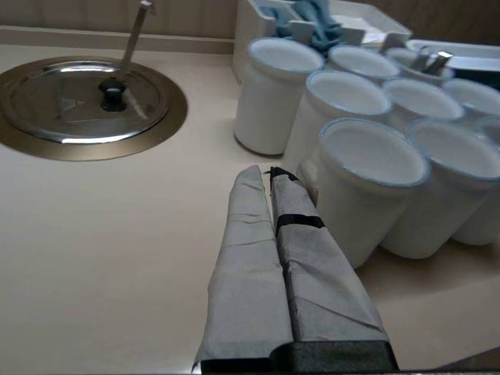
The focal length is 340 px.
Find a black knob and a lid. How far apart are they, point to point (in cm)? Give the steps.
Black knob: at (111, 86), depth ≈ 50.2 cm
Lid: at (68, 102), depth ≈ 49.0 cm
Offset across the image ≈ 6.3 cm
Depth offset = 50.2 − 49.0 = 1.2 cm
Distance = √(offset across the image² + depth offset²) = √(6.3² + 1.2²) = 6.4 cm
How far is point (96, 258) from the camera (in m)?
0.331
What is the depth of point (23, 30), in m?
0.568
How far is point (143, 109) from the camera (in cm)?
51.3
